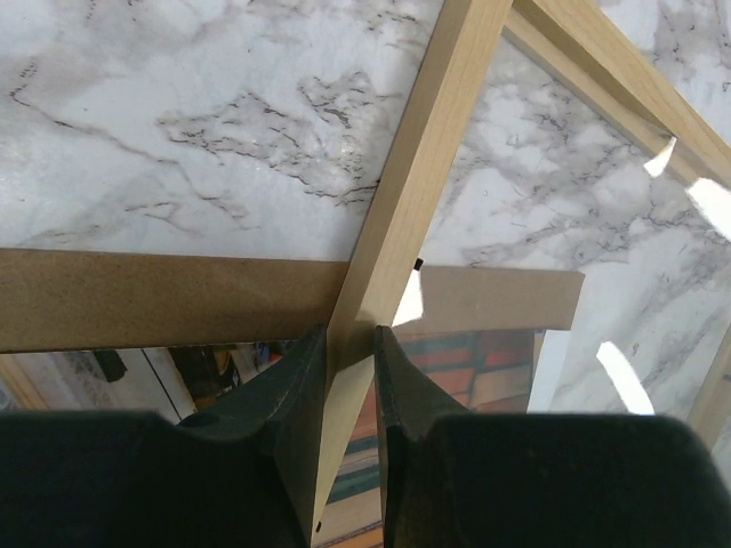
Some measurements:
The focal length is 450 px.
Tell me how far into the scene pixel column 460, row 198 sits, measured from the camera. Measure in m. About 0.18 m
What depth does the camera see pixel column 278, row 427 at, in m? About 0.07 m
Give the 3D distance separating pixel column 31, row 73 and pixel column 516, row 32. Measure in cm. About 15 cm
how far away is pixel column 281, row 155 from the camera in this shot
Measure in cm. About 14 cm
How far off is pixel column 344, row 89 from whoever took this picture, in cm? About 14 cm
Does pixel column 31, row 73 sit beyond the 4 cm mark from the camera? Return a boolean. True
